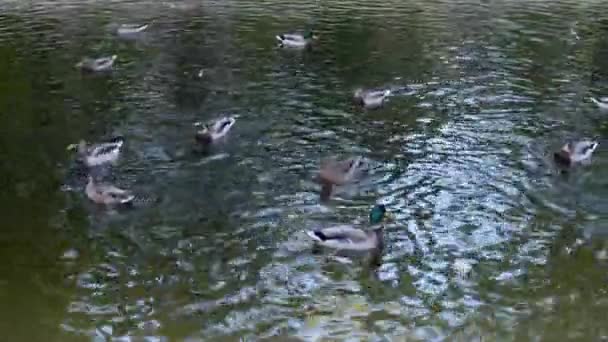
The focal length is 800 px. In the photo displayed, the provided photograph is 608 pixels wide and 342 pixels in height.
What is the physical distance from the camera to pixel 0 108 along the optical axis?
18.3 m

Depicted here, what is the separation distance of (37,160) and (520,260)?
9.06 meters

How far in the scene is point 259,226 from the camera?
41.2 ft

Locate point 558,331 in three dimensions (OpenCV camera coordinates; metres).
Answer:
(3.10, 1.96, 9.73)

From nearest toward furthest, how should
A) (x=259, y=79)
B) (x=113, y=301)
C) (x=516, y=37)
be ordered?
(x=113, y=301) → (x=259, y=79) → (x=516, y=37)

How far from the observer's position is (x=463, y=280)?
35.8 ft

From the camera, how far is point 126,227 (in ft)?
41.1

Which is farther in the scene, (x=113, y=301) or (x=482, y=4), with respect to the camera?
(x=482, y=4)

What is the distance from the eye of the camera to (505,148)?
1592cm

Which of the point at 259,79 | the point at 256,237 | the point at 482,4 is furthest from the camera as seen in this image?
the point at 482,4

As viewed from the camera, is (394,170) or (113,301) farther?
(394,170)

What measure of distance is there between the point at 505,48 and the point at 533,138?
8.62m

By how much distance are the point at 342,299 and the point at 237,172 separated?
195 inches

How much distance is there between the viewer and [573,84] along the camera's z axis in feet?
66.4

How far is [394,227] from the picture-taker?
12469mm

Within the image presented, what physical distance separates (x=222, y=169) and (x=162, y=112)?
3.71m

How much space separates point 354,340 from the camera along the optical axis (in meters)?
9.52

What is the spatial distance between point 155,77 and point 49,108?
338 cm

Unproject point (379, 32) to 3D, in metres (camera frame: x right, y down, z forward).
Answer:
(2.54, -4.65, 26.78)

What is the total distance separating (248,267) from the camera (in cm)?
1127

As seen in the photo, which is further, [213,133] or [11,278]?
[213,133]

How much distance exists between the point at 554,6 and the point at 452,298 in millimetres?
23992

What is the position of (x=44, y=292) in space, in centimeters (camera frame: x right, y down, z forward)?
(-345, 161, 1059)
